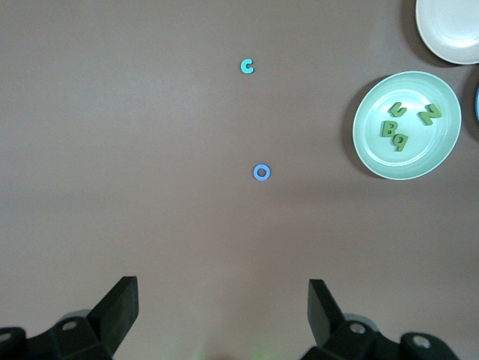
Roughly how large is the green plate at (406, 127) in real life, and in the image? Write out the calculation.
True span ≈ 19.4 cm
Edges: (371, 89), (442, 160)
Span in the image = √((442 − 371)² + (160 − 89)²) = 100 px
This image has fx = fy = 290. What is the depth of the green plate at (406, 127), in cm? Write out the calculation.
Depth = focal length × true span / span in the image = 290 × 19.4 / 100 = 56.3 cm
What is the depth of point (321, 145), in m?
0.572
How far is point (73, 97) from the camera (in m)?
0.561
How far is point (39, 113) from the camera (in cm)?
57.0
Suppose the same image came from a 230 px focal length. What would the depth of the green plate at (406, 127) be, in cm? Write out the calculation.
Depth = focal length × true span / span in the image = 230 × 19.4 / 100 = 44.6 cm
